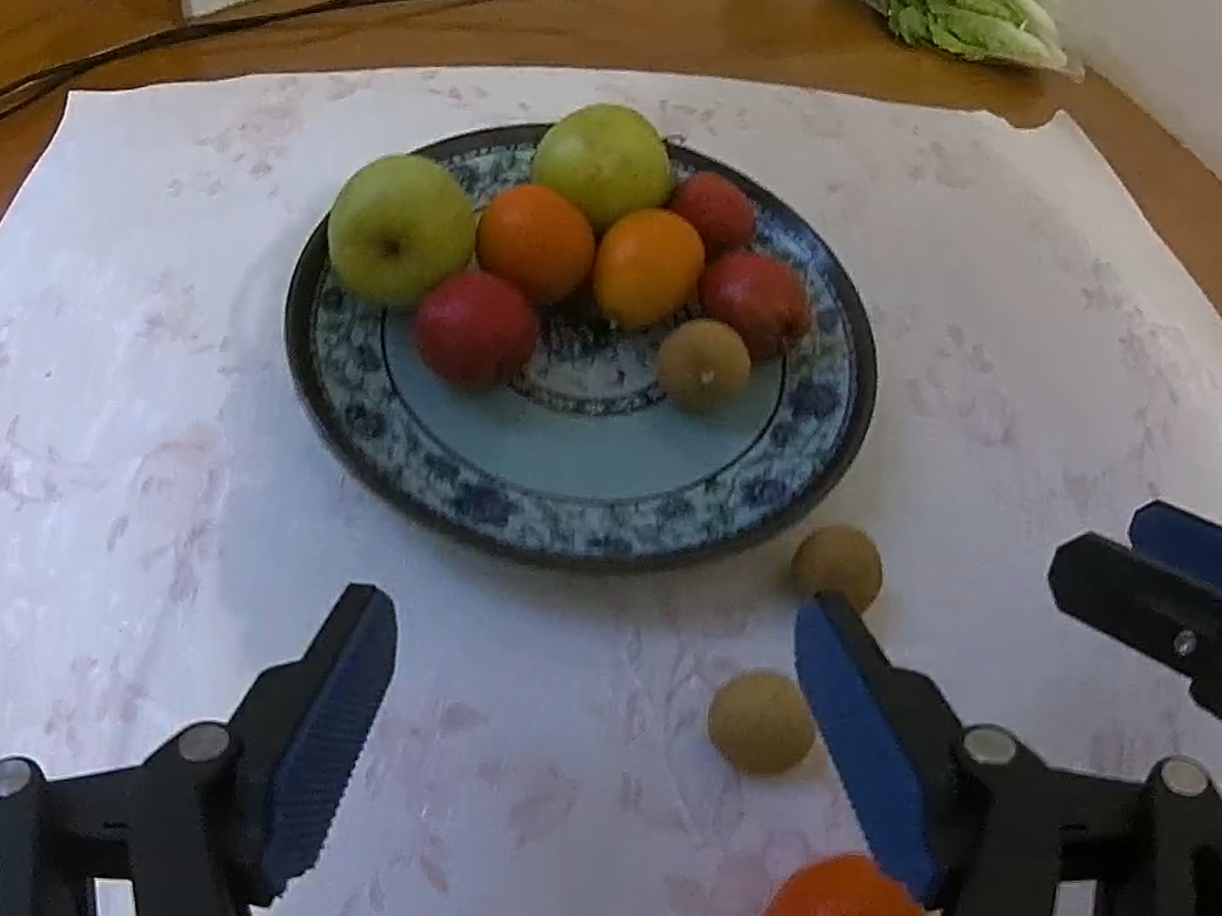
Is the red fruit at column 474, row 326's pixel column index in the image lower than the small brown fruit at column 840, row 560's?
Yes
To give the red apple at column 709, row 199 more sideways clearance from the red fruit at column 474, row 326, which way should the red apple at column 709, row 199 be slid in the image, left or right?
Right
